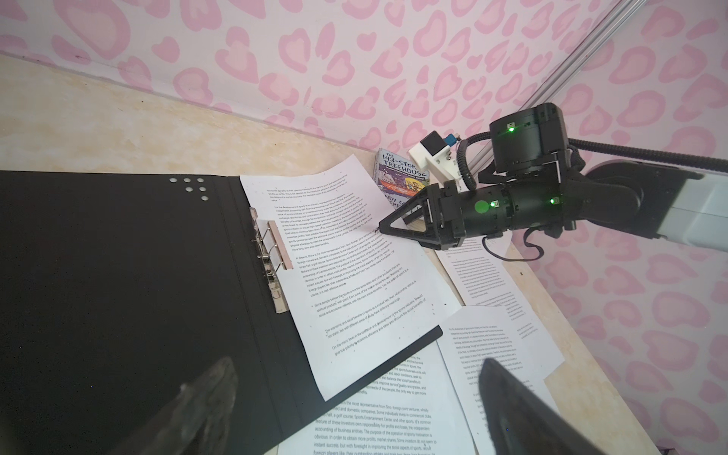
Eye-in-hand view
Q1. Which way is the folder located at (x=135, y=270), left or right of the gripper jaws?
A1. Left

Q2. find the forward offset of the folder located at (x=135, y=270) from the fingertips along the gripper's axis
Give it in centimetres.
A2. Approx. 14.3 cm

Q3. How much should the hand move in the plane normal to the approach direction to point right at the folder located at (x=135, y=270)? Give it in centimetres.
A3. Left by 20.8 cm, then down by 5.7 cm

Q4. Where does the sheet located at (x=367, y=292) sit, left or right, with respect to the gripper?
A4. Right

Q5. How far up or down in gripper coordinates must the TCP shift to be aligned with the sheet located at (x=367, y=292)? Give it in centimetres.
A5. Down by 15.2 cm

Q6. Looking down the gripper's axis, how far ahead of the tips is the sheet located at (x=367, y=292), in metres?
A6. Approx. 0.223 m

